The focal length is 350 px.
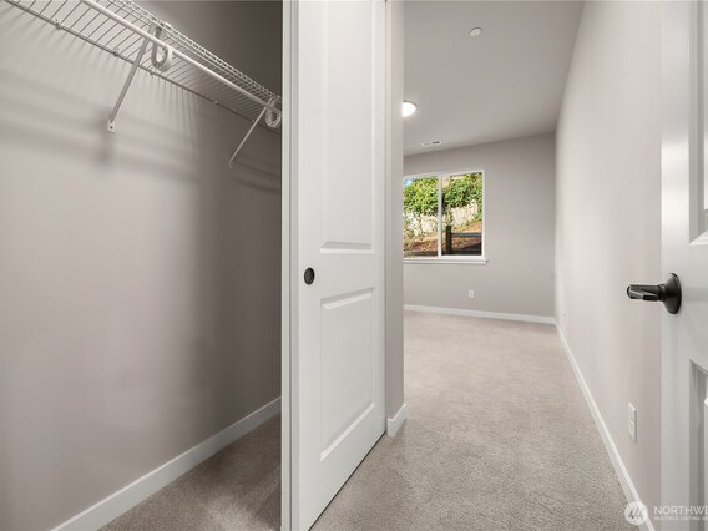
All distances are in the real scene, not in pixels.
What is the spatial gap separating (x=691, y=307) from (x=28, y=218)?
61.4 inches

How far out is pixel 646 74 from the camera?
1.17 meters

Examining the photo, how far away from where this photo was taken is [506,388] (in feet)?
8.26

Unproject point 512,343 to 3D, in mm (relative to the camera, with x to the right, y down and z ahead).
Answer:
(1720, 848, 3830)

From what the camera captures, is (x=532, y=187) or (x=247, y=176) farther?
(x=532, y=187)

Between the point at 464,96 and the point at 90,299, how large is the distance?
154 inches

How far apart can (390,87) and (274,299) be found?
4.32 feet

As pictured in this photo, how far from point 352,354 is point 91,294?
971mm

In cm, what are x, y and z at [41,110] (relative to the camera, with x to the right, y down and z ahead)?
(-96, -47, 102)

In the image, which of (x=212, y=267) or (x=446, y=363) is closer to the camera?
(x=212, y=267)

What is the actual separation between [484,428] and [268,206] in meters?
1.72

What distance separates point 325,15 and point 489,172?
4756 millimetres

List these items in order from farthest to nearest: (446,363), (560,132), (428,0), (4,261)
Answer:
(560,132)
(446,363)
(428,0)
(4,261)

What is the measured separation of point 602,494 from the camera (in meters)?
1.40

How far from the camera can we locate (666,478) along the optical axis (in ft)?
2.11

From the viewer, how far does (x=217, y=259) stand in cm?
163

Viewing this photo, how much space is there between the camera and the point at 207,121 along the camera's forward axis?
157 centimetres

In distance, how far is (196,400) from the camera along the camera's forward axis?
151cm

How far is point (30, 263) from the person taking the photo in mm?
997

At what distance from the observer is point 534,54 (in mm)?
3002

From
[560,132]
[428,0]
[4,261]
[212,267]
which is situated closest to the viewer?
[4,261]

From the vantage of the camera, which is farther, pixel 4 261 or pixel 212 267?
pixel 212 267

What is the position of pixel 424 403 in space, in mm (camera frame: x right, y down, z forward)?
(449, 888, 2245)
